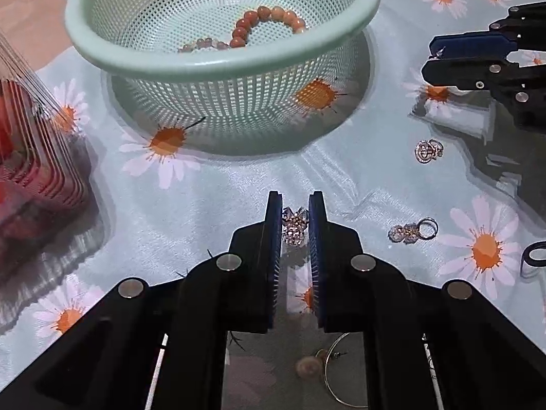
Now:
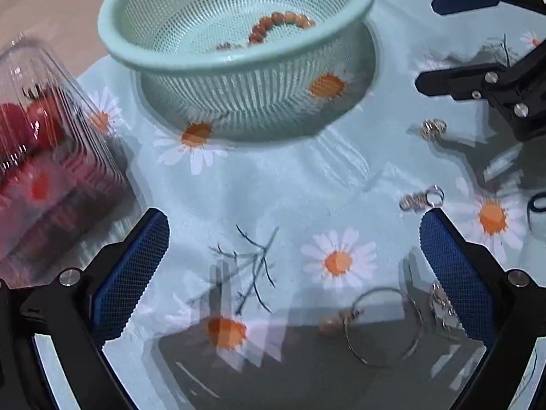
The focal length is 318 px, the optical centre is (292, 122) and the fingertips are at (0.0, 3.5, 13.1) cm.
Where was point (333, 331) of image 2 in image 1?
[311, 372]
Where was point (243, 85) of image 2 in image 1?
[221, 91]
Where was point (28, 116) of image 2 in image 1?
out of view
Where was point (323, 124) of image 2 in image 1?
[309, 139]
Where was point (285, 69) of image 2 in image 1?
[270, 76]
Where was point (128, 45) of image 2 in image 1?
[96, 38]
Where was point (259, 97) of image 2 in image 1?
[239, 103]
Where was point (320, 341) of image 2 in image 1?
[296, 382]
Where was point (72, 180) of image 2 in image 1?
[25, 193]
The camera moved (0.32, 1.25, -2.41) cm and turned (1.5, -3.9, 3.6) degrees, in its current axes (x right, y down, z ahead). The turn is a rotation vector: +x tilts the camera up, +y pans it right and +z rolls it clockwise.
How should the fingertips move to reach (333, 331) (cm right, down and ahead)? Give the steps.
Same point in image 1: (311, 372)
Lens distortion: too large to triangulate
Estimated depth ~ 13.6 cm
Right of the camera ~ 2.1 cm
Down from the camera ~ 10.7 cm
From the fingertips = (right, down, depth) - fingertips = (2.1, 10.7, 13.6) - (0.0, 3.5, 13.1) = (2.1, 7.2, 0.5) cm
If I closed now, would that point be between the fingertips? no
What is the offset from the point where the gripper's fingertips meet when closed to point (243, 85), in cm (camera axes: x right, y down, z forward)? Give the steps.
Same point in image 1: (221, 91)
Lens distortion: small
With the camera's turn undone = (221, 91) rotated by (-1.5, 3.9, -3.6) degrees = (242, 104)
Shift in y = 104 - 85 = 19 px
Pixels from centre = 104 - 122 = -18 px
Depth = (focal length * move down - pixels from centre * move ahead) / shift = (318 * 1.25 - (-18) * (-2.41)) / 19 = (397.5 - 43.38) / 19 = 354.12 / 19 = 18.6 cm
Right of the camera = (x - centre x) * depth / focal length = (243 - 292) * 18.6 / 318 = -2.9 cm
Down from the camera = (y - centre y) * depth / focal length = (85 - 122) * 18.6 / 318 = -2.2 cm
From the fingertips = (right, down, depth) - fingertips = (-2.9, -2.2, 18.6) - (0.0, 3.5, 13.1) = (-2.9, -5.7, 5.5) cm
If I closed now, would that point be between the fingertips? no
